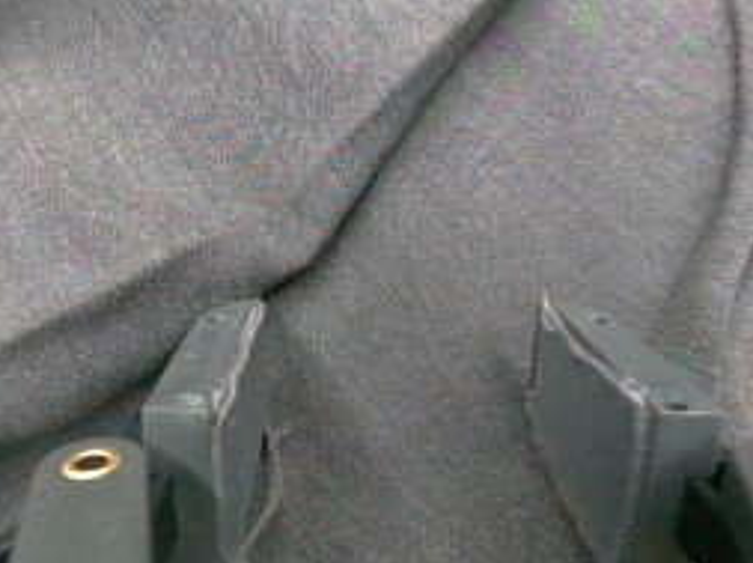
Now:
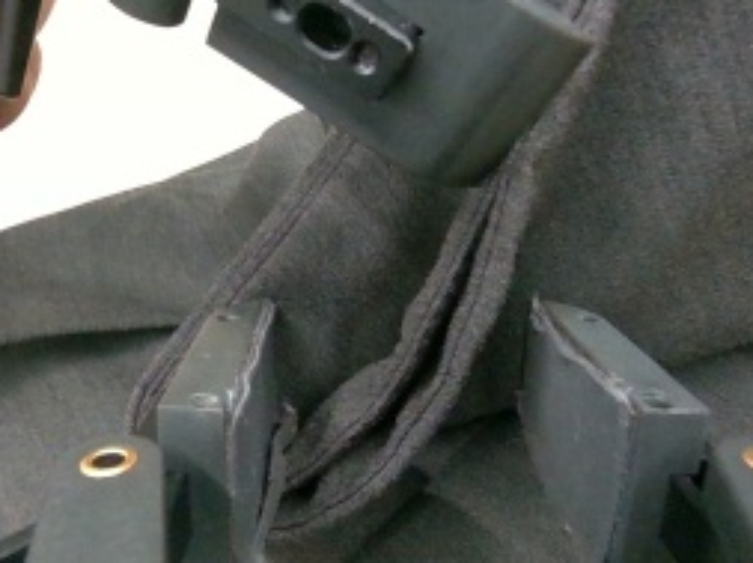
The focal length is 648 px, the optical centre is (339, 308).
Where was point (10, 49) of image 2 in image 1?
out of view
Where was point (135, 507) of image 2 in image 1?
on the gripper
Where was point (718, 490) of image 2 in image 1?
on the gripper
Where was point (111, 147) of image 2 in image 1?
out of view
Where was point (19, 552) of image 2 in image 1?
on the gripper
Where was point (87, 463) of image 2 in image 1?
on the gripper
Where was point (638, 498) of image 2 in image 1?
on the gripper
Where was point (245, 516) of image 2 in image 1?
on the gripper
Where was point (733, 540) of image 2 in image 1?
on the gripper
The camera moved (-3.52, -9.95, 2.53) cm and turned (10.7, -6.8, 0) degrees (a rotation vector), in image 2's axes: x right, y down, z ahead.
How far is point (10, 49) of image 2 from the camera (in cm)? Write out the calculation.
Match in image 1: out of view, so can't triangulate
Estimated depth ≈ 10.2 cm
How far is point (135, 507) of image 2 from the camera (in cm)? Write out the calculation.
Match in image 1: it moves with the camera, so can't triangulate
Estimated depth ≈ 6.0 cm
